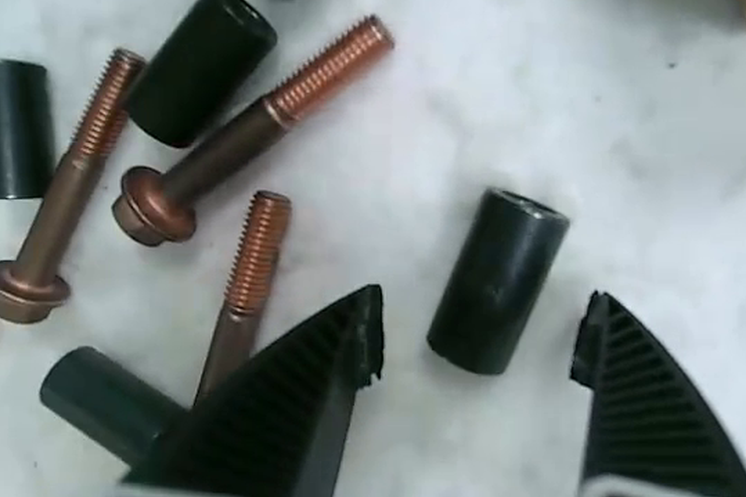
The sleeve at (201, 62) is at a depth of 130mm.
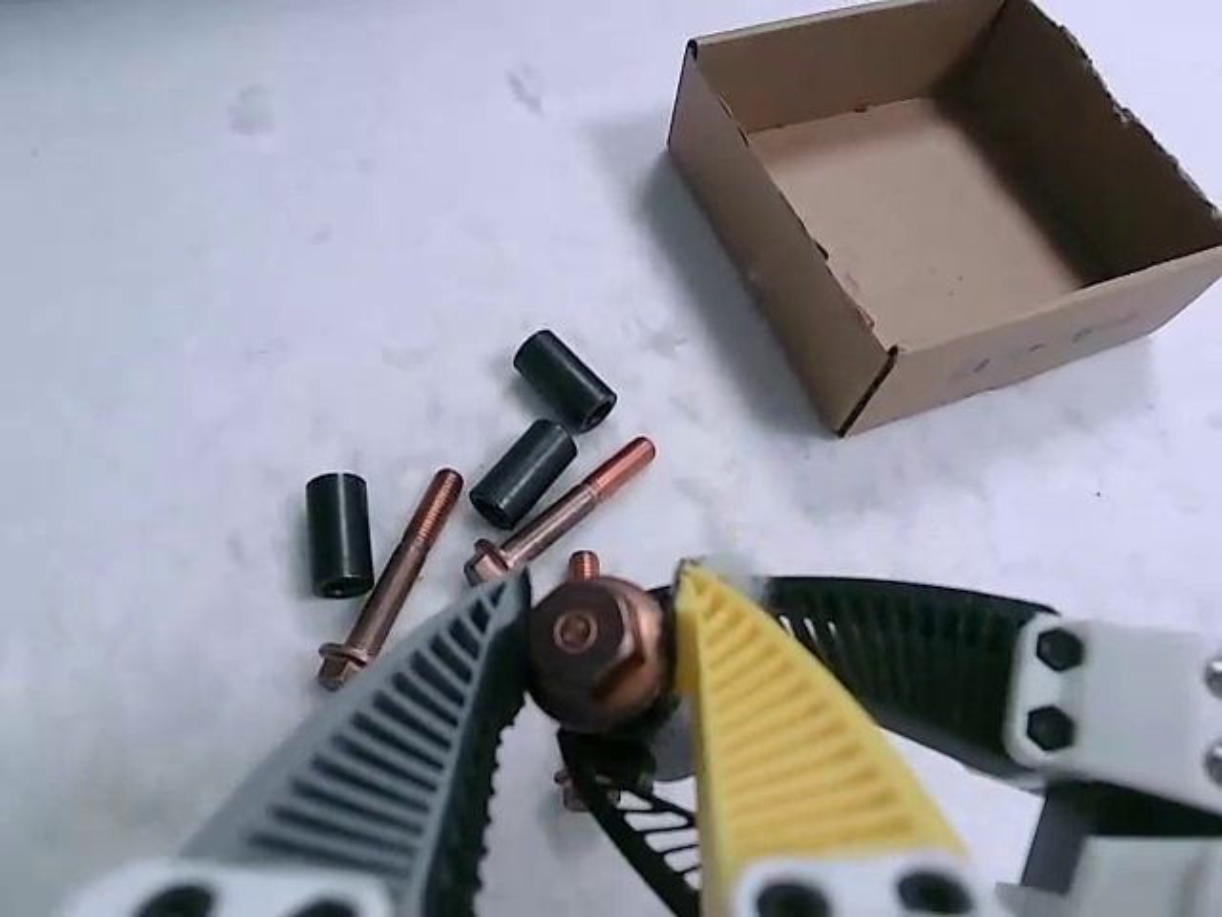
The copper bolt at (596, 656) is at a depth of 117mm.
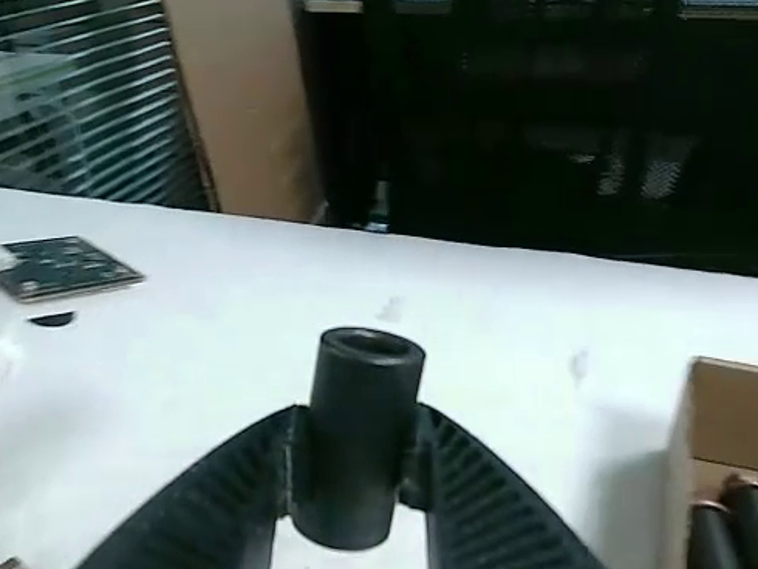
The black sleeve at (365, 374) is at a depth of 122mm.
